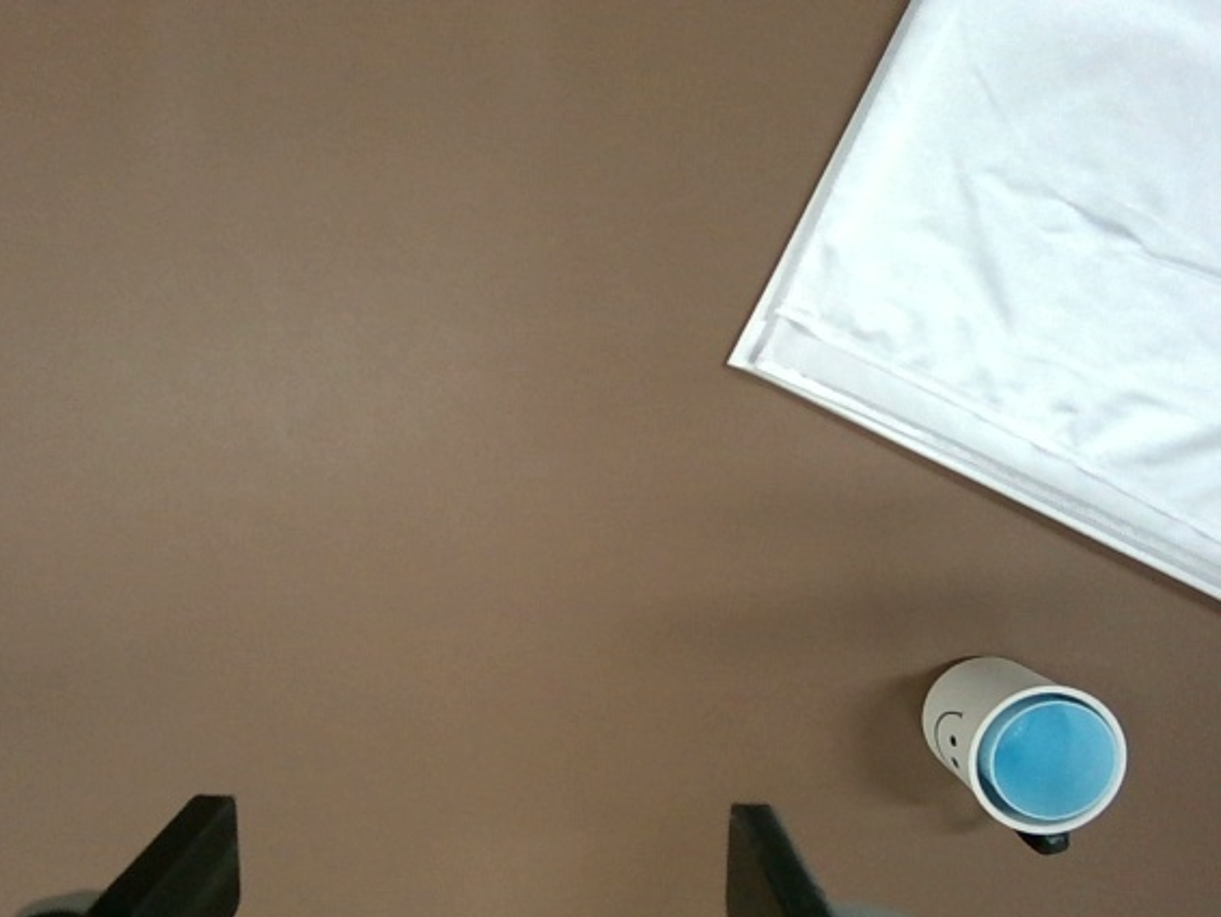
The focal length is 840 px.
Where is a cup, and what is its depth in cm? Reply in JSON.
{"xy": [1036, 745], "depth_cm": 51.2}
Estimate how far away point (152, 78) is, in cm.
57.3
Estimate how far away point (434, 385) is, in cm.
58.8
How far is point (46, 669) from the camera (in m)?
0.623
